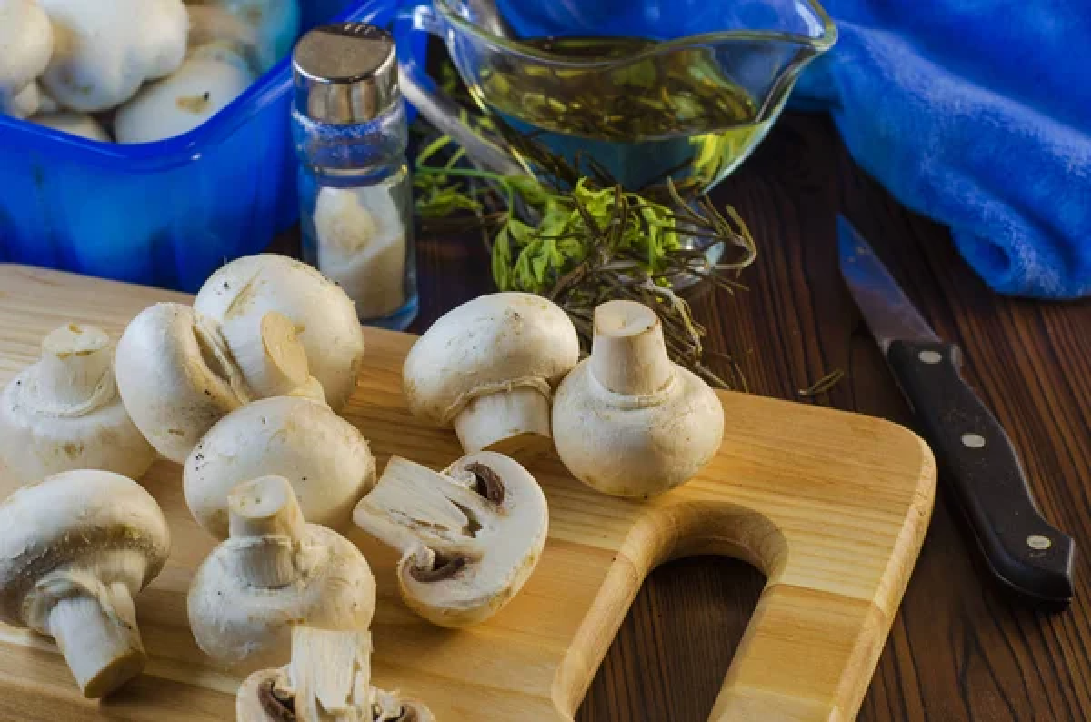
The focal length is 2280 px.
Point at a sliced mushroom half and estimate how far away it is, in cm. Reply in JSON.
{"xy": [459, 533], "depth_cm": 62.7}
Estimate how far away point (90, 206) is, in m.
0.748
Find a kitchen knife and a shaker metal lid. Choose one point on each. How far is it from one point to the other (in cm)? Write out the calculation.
Kitchen knife: at (959, 431), depth ≈ 70.4 cm
Shaker metal lid: at (346, 73), depth ≈ 70.8 cm
Offset across the image ≈ 22.0 cm
Depth offset = 70.8 - 70.4 = 0.4 cm
Distance = √(offset across the image² + depth offset²) = √(22.0² + 0.4²) = 22.0 cm
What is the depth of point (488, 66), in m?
0.795
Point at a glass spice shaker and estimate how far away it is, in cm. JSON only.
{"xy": [357, 168], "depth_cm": 73.9}
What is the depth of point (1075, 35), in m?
0.859
